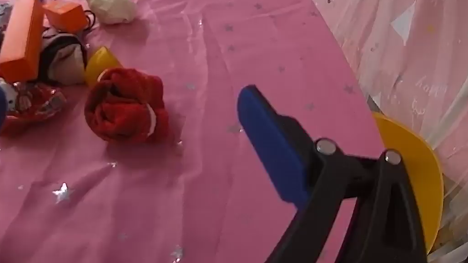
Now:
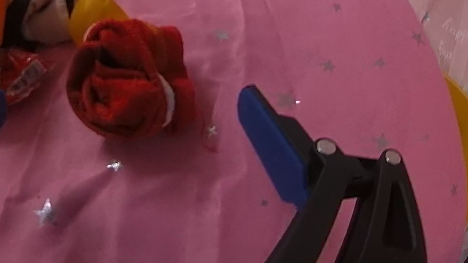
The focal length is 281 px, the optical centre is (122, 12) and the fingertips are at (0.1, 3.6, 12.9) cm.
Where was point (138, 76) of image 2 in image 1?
[134, 102]
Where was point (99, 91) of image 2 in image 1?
[107, 113]
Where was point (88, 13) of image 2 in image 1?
[99, 65]
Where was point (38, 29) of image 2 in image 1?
[60, 72]
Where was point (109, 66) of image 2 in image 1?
[116, 96]
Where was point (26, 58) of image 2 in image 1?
[51, 91]
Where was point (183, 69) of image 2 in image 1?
[162, 104]
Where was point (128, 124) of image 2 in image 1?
[125, 133]
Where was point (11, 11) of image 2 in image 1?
[43, 56]
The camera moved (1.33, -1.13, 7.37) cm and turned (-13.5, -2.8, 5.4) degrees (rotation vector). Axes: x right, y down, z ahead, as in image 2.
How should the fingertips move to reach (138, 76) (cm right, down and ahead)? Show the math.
Match in image 1: (134, 102)
Lens distortion: too large to triangulate
Estimated depth ≈ 11.3 cm
Right of the camera = (x − centre x) × depth / focal length = (138 − 122) × 11.3 / 281 = 0.6 cm
Down from the camera = (y − centre y) × depth / focal length = (76 − 12) × 11.3 / 281 = 2.6 cm
Offset = (right, down, depth) − fingertips = (0.6, 2.6, 11.3) − (0.1, 3.6, 12.9) = (0.5, -1.0, -1.6) cm
Would closing now pinch that exact spot? maybe
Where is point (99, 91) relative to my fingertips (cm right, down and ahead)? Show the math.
Match in image 1: (107, 113)
Lens distortion: too large to triangulate
Estimated depth ≈ 12.3 cm
Right of the camera = (x − centre x) × depth / focal length = (99 − 122) × 12.3 / 281 = -1.0 cm
Down from the camera = (y − centre y) × depth / focal length = (91 − 12) × 12.3 / 281 = 3.5 cm
Offset = (right, down, depth) − fingertips = (-1.0, 3.5, 12.3) − (0.1, 3.6, 12.9) = (-1.1, -0.1, -0.6) cm
Would closing now pinch that exact spot? yes
